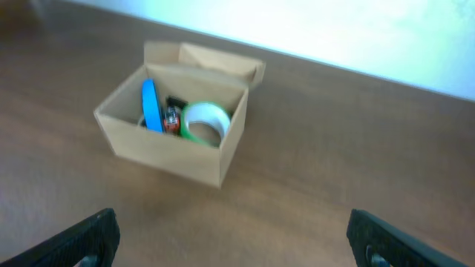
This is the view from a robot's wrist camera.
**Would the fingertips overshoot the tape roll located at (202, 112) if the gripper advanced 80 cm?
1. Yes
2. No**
1

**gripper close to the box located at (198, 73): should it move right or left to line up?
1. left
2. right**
1

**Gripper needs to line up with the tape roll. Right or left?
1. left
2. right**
1

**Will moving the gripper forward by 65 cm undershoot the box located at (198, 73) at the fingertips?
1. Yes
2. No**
2

